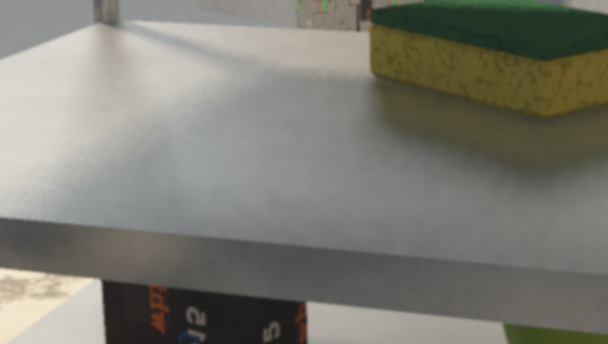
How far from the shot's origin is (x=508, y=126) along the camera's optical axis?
1.659ft

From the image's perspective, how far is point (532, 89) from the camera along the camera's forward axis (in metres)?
0.512

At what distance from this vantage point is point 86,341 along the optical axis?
65.9 centimetres

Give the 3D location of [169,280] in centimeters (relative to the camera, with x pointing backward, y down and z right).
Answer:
(-40.5, 3.1, -3.8)

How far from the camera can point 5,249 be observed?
42.2 centimetres

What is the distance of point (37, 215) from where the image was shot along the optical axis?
1.377 feet

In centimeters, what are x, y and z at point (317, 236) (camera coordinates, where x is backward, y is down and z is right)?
(-39.4, 1.8, 0.4)

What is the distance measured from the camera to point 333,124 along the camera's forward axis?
51.3 cm

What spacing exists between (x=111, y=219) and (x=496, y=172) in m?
0.124

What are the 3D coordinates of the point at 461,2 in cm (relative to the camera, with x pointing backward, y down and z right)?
(-59.5, -7.2, 6.7)

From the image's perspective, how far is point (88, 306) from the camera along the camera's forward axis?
2.299 feet

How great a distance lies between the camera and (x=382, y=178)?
17.59 inches

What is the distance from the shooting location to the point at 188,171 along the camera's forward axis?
460 millimetres
